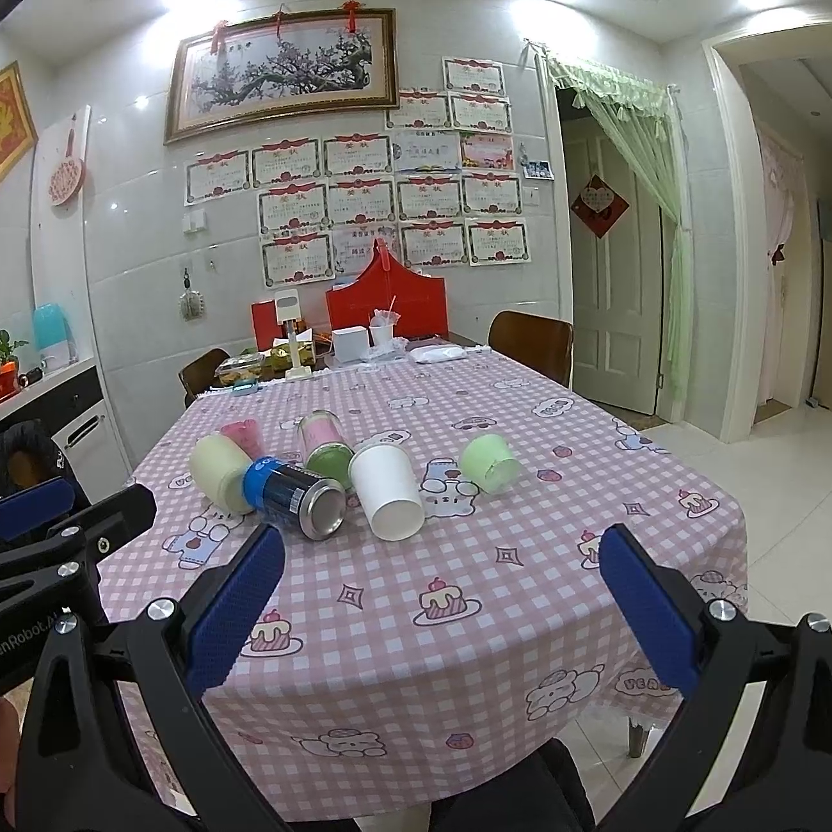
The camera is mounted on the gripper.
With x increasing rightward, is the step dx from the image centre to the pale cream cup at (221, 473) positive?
no

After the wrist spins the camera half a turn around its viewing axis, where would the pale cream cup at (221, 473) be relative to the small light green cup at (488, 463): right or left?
right

